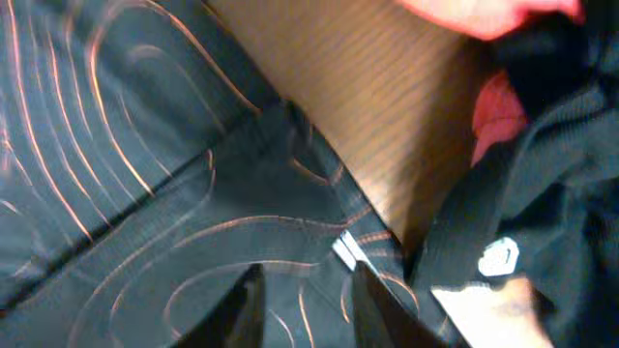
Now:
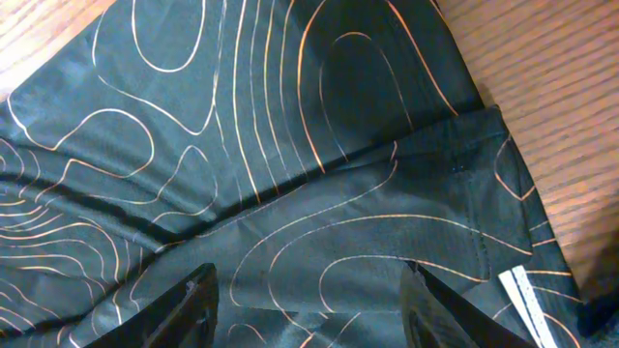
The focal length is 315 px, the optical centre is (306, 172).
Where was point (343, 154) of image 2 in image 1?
[168, 172]
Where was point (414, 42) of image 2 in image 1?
[206, 52]
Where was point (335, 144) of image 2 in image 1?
[157, 165]
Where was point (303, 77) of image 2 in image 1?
[105, 103]
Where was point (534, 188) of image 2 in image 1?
[343, 168]
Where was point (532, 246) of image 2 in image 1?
[356, 218]
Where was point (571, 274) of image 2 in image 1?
[391, 233]
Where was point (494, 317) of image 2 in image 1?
[346, 291]
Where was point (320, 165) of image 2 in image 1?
[148, 189]
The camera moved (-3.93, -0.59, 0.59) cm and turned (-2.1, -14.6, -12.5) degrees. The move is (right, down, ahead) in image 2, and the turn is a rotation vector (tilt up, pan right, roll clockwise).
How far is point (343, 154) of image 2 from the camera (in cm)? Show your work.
Match in image 1: (168, 172)
Lens distortion: small
With the camera's turn undone = (168, 172) rotated by (2.1, 14.6, 12.5) degrees = (259, 141)
Disparity in x = 259 - 343 = -84 px
Pixels from centre = 259 - 306 = -47 px
Depth = (focal length * move right - pixels from centre * move ahead) / disparity = (315 * (-3.93) - (-47) * 0.59) / (-84) = (-1237.95 - (-27.73)) / (-84) = -1210.22 / (-84) = 14.4 cm
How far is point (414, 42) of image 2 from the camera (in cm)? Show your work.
Match in image 1: (206, 52)
Lens distortion: small
With the camera's turn undone = (206, 52) rotated by (2.1, 14.6, 12.5) degrees = (316, 33)
Disparity in x = 316 - 414 = -98 px
Pixels from centre = 316 - 306 = 10 px
Depth = (focal length * move right - pixels from centre * move ahead) / disparity = (315 * (-3.93) - 10 * 0.59) / (-98) = (-1237.95 - 5.9) / (-98) = -1243.85 / (-98) = 12.7 cm
